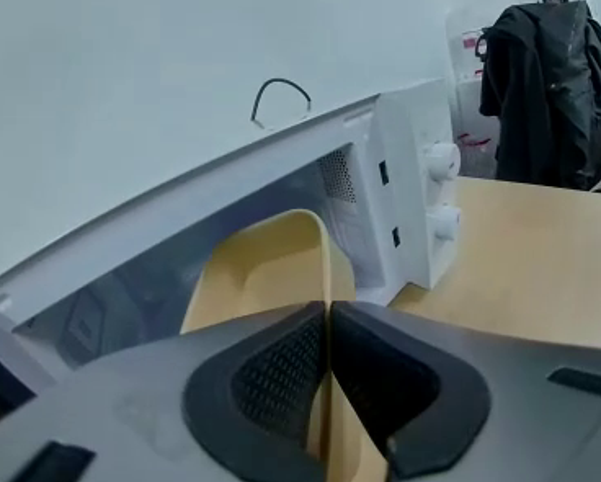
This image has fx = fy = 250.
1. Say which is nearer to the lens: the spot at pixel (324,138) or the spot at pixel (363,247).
Looks like the spot at pixel (324,138).
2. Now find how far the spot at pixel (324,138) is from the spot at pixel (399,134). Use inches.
Just about 2.9 in.
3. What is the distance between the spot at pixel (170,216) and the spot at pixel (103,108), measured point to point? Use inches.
About 22.1 in, straight-line.
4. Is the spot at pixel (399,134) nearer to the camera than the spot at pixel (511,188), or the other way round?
The spot at pixel (399,134) is nearer.
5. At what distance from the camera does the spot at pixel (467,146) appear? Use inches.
Approximately 49.9 in.
